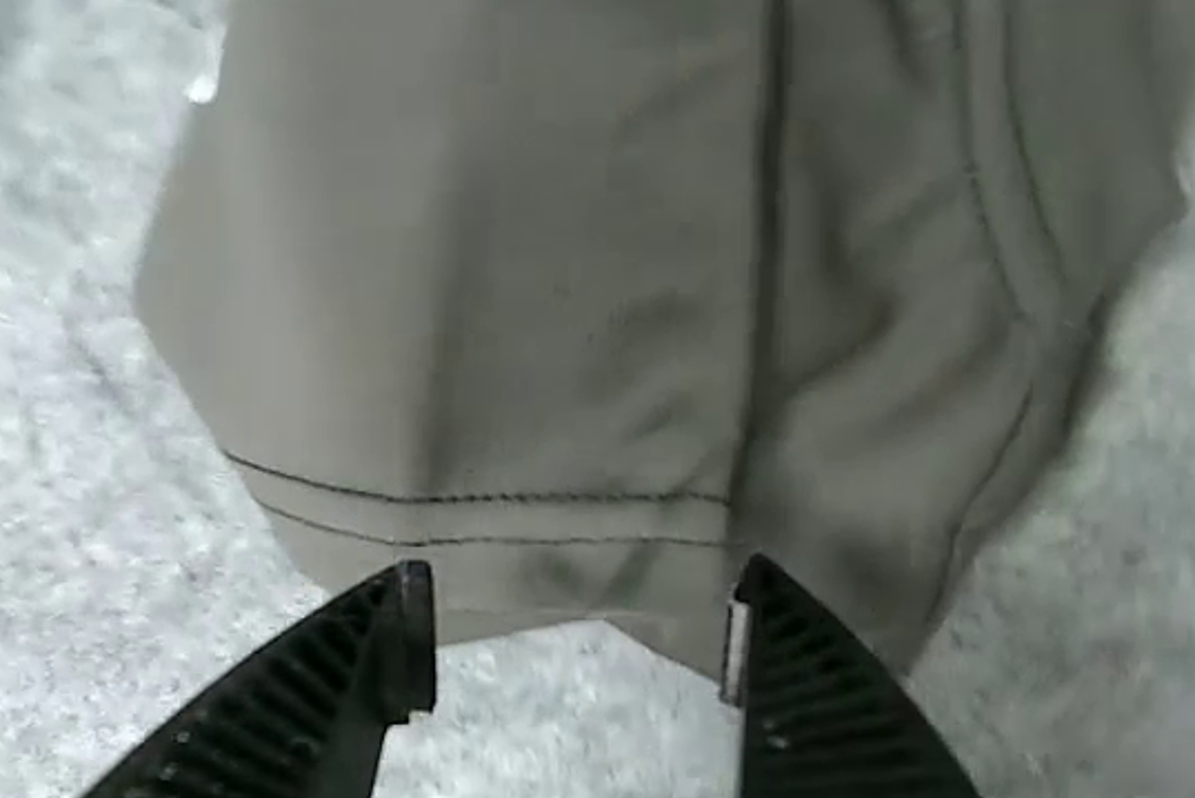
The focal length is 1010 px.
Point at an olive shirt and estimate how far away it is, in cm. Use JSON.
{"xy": [567, 238], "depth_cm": 14.7}
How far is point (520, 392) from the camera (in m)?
0.148
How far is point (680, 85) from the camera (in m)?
0.151
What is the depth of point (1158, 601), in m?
0.177
